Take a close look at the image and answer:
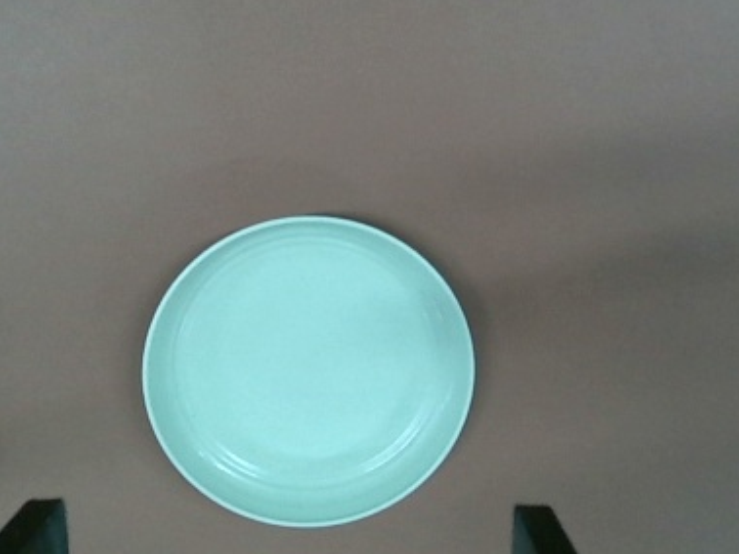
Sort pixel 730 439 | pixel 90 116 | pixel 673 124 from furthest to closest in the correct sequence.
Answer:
pixel 730 439 → pixel 673 124 → pixel 90 116

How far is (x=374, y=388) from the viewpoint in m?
0.485

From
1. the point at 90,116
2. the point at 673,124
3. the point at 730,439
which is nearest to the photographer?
the point at 90,116

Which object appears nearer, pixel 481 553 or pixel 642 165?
pixel 642 165

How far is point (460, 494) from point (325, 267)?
0.181m

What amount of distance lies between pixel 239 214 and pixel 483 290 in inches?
6.23

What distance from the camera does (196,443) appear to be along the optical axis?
476mm

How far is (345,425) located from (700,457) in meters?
0.242

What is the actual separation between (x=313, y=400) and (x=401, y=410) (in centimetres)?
5.6

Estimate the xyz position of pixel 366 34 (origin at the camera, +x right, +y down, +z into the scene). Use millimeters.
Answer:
(-2, -140, 431)

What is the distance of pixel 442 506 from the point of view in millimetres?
514

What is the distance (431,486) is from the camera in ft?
1.670

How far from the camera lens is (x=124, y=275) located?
0.457 metres

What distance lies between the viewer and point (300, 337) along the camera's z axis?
0.473 meters

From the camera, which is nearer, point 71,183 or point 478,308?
point 71,183

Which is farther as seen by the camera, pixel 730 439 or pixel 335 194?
pixel 730 439

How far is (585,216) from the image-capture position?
47.0cm

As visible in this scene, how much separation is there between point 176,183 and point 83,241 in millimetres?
68

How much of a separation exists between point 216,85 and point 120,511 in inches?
11.16

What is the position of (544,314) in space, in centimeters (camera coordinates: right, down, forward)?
(11.0, 2.3, 48.4)

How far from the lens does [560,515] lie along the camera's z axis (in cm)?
52.3

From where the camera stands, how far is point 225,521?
50.5 centimetres

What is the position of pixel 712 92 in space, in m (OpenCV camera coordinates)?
(0.207, -0.111, 0.456)
